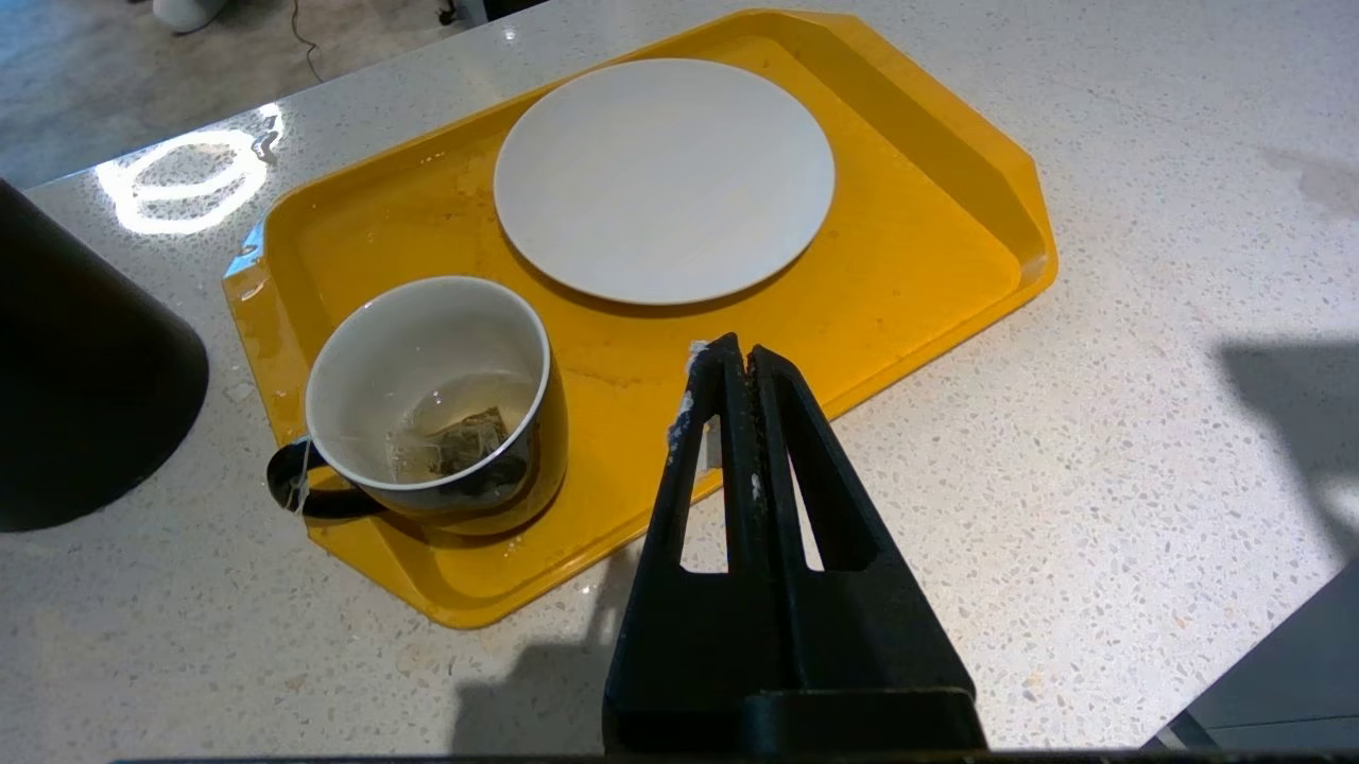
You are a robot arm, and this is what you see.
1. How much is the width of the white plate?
201 mm.
